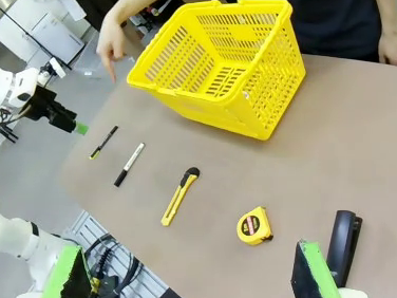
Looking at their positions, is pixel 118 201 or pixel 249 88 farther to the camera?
pixel 118 201

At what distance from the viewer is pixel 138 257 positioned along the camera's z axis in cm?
82.1

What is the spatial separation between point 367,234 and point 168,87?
0.590m

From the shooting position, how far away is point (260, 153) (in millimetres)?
784

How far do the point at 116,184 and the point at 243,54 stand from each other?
0.469m

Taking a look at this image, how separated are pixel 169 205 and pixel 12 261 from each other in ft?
8.357

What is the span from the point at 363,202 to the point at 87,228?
2.954 feet

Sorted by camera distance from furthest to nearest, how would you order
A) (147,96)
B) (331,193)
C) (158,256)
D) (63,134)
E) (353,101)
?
(63,134), (147,96), (158,256), (353,101), (331,193)

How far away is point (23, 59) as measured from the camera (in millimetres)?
4181

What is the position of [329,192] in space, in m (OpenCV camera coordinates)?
(0.230, 0.078, 0.648)

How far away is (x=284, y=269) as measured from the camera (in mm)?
618

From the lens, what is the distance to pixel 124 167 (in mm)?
1017

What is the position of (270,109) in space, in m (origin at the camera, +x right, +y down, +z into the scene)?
(0.141, -0.078, 0.744)

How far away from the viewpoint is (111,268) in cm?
105.1

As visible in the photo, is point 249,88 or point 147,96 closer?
point 249,88

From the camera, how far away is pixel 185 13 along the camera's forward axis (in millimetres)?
913

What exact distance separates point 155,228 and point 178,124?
29.0cm

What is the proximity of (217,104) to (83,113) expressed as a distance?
287.6cm

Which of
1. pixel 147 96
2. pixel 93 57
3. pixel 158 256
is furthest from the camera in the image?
pixel 93 57

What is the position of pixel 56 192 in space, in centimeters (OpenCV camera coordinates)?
(-112.8, 35.6, 289.5)

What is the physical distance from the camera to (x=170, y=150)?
3.133 ft

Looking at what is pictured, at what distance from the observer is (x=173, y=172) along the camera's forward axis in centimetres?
90.3

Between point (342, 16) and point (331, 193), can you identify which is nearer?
point (331, 193)
